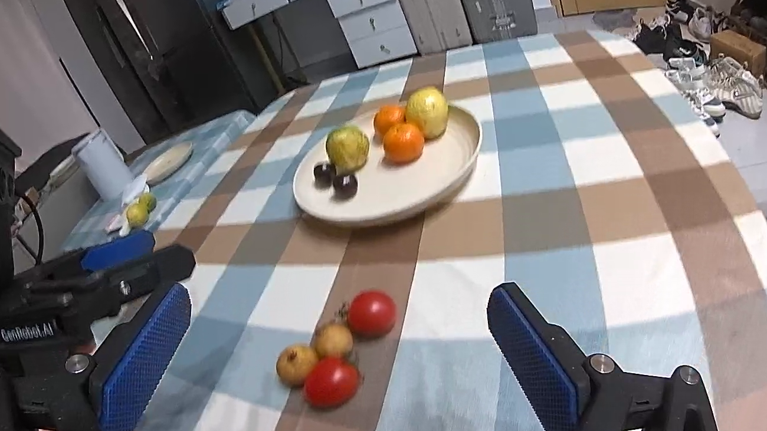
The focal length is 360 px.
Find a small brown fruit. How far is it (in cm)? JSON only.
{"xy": [297, 360], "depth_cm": 20.4}
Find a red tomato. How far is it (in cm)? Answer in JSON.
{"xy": [333, 378], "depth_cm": 18.6}
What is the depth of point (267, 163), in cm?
51.0
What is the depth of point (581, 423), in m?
0.046
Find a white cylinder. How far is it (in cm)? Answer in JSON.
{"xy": [101, 160], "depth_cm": 100.4}
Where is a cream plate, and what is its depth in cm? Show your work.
Location: (392, 192)
Opposite edges: (295, 198), (479, 148)
Size in pixels = √((479 − 295)² + (198 − 148)²) = 191 px
Physical size ≈ 18.4 cm
Depth = focal length × physical size ÷ size in pixels = 360 × 18.4 ÷ 191 = 34.7 cm
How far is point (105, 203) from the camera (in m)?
1.066
